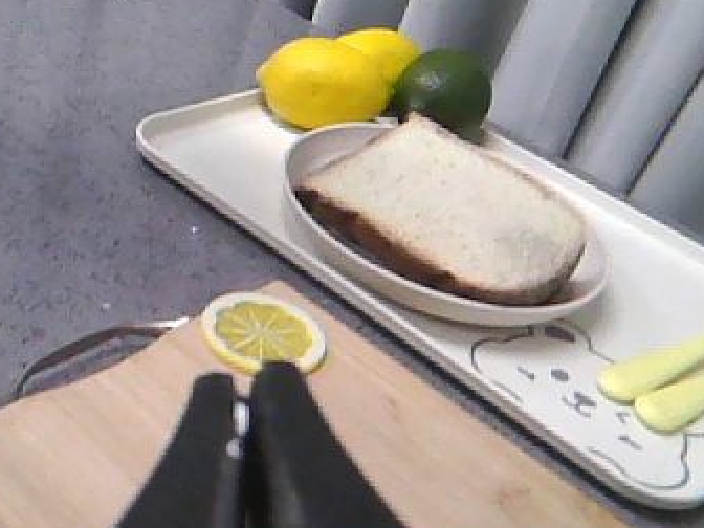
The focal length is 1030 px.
nearest to cam (the spot at x=254, y=7|the spot at x=38, y=250): the spot at x=38, y=250
sensor-to-spot at x=418, y=420 distance: 46.7 centimeters
the spot at x=470, y=227 or the spot at x=216, y=17 farther away: the spot at x=216, y=17
the spot at x=309, y=72 distance from lens: 67.6 centimeters
